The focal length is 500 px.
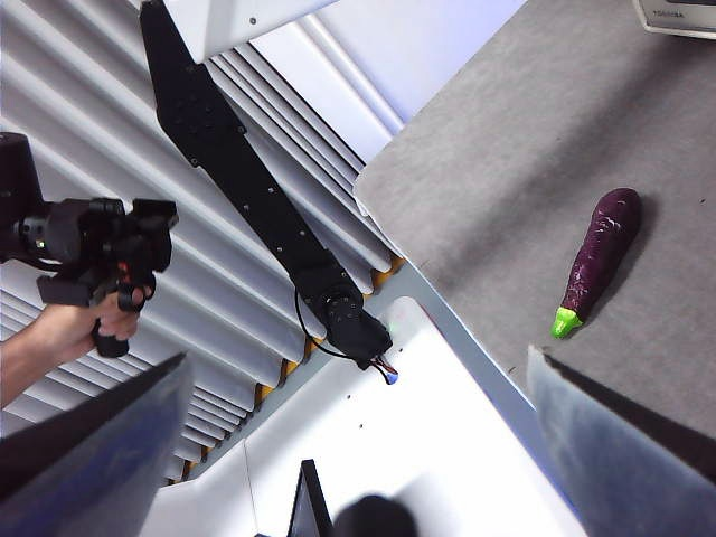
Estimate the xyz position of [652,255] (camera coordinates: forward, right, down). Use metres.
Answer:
(0.489, 0.276, -0.011)

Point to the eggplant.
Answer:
[601, 255]

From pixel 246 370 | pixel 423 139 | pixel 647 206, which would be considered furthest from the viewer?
pixel 246 370

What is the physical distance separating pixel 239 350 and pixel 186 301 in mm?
284

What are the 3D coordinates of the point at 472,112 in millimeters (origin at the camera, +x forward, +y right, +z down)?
(818, 171, -250)

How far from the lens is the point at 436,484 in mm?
76

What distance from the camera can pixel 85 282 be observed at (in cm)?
41.3

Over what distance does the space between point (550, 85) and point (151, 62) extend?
550 millimetres

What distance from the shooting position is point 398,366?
618 mm

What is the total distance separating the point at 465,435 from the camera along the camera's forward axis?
0.09 meters

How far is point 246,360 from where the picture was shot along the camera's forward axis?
6.147 feet

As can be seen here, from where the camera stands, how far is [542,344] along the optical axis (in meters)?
0.51

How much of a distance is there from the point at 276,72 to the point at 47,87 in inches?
22.85

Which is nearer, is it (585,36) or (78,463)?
(78,463)

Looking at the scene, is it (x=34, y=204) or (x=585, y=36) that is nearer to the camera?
(x=34, y=204)

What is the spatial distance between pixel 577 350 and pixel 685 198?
18.5 centimetres

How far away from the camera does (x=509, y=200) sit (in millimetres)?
653

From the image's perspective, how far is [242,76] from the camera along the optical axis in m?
1.40
